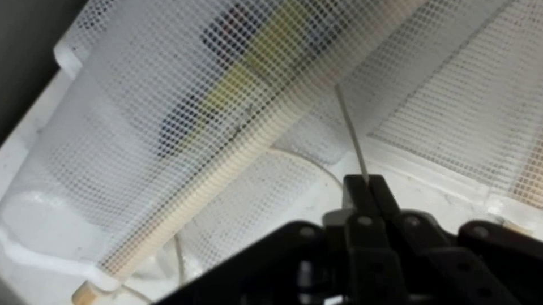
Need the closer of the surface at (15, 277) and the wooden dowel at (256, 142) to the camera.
the wooden dowel at (256, 142)

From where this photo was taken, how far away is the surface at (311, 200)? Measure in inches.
8.0 in

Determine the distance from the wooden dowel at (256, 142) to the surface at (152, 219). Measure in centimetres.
6.0 cm

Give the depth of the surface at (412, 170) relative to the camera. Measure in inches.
7.6 in

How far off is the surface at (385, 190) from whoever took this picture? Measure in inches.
5.9 in

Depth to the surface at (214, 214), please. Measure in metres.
0.211 m

